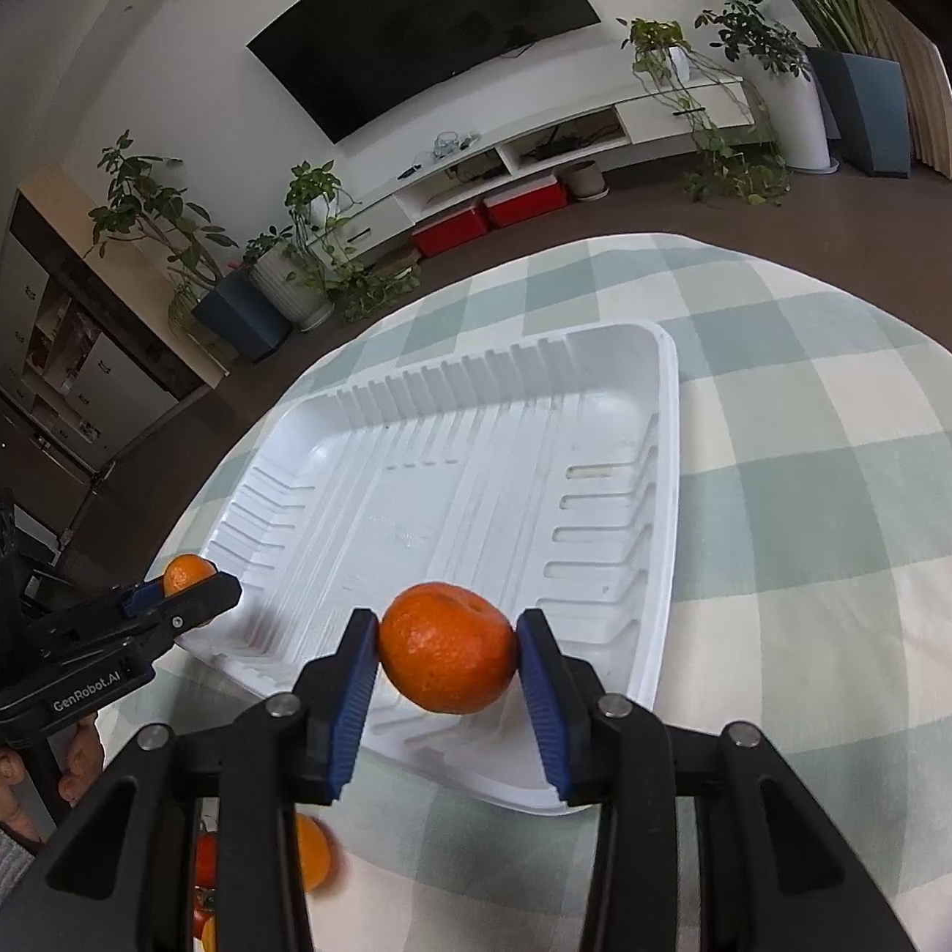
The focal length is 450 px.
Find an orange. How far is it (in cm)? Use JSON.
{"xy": [444, 642], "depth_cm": 9.8}
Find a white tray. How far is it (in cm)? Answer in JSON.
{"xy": [518, 474], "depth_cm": 20.8}
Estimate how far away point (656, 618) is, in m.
0.106
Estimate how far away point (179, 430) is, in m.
2.817
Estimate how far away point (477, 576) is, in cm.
18.6
